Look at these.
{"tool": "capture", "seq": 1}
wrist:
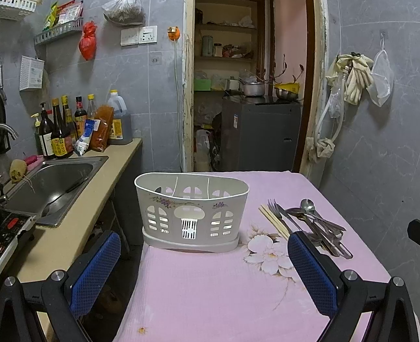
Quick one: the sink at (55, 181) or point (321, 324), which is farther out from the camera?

sink at (55, 181)

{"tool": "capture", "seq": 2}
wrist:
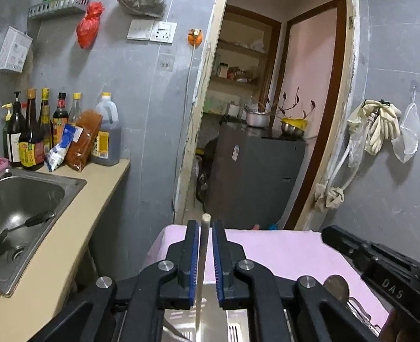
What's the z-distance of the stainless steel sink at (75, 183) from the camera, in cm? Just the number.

47.9

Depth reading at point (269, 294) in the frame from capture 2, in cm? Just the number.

6.0

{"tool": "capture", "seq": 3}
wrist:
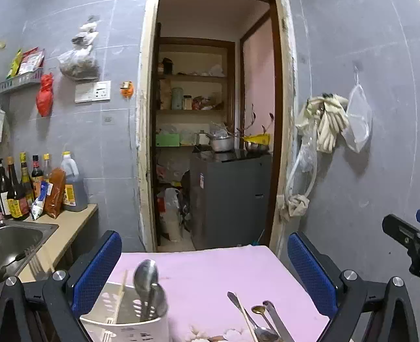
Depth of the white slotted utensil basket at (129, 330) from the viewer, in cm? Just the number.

17.3

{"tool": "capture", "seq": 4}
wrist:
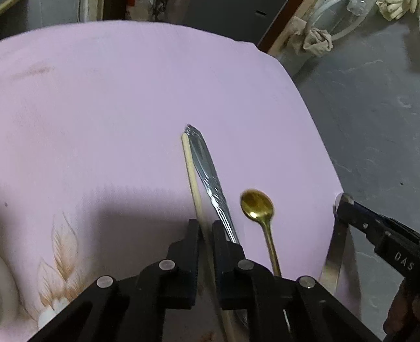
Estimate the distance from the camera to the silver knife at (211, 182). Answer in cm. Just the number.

13.9

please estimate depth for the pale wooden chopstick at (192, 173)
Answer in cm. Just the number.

13.7

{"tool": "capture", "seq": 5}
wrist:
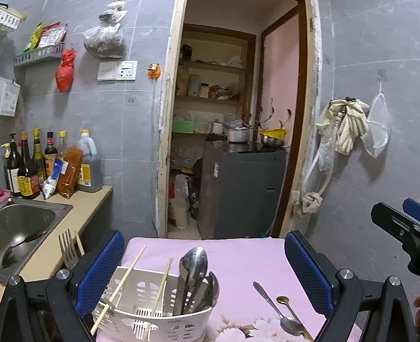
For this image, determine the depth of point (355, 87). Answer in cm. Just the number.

70.4

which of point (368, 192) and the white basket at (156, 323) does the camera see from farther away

point (368, 192)

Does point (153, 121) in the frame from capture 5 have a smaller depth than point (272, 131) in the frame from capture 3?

Yes

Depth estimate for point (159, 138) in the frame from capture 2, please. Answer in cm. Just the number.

73.5

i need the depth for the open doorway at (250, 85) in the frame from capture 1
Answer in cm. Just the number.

153.1

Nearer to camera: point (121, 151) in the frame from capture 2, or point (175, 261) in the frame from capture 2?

point (175, 261) in the frame from capture 2

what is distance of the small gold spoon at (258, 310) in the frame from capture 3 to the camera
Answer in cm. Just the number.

32.5

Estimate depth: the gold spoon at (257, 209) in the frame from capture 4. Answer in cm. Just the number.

14.3

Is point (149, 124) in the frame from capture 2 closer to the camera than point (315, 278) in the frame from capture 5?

No

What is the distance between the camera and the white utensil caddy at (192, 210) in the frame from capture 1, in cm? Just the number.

30.0

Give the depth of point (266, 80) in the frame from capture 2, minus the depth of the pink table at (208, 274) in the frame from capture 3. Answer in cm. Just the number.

142.7

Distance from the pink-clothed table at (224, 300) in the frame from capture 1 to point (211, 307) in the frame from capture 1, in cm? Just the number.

2.5

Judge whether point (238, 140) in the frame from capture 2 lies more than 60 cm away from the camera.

Yes

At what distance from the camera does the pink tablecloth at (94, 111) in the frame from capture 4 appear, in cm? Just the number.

12.5

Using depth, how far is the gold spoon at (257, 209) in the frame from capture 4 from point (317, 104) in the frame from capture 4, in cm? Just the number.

71.9

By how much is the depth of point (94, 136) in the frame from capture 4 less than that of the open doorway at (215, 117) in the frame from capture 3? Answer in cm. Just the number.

208.9

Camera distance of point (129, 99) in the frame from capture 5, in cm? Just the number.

74.1

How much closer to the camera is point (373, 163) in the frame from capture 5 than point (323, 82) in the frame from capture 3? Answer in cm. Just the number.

17.2

